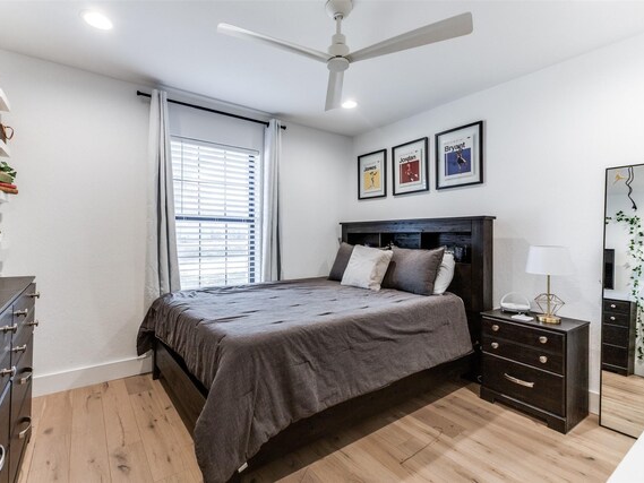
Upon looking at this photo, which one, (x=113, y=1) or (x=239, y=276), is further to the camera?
(x=239, y=276)

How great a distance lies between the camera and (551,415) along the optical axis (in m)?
2.23

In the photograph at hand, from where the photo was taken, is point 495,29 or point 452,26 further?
point 495,29

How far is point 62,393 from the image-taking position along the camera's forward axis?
250 centimetres

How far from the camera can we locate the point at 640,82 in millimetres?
2246

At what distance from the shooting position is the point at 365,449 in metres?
1.95

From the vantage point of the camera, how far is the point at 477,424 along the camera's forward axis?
2.25m

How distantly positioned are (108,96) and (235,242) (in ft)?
5.71

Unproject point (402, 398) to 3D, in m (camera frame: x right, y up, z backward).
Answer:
(0.56, -1.10, -2.32)

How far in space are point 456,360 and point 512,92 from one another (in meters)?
2.33

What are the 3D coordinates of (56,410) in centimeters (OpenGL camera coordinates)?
(-190, -121, -225)

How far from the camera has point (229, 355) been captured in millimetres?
1524

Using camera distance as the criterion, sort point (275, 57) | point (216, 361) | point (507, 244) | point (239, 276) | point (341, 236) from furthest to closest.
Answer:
point (341, 236)
point (239, 276)
point (507, 244)
point (275, 57)
point (216, 361)

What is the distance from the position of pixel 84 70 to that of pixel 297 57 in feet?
5.91

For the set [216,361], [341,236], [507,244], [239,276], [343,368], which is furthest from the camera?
[341,236]

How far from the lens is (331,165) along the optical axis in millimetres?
4275

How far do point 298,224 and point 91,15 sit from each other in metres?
2.58

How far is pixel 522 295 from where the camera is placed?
9.28 ft

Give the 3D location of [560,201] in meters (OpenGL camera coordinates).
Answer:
(1.83, 0.31, -2.60)

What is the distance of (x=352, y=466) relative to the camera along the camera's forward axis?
1.80m

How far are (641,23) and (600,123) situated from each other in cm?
60

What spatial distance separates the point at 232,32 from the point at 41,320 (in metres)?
2.56

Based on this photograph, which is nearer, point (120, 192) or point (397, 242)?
point (120, 192)
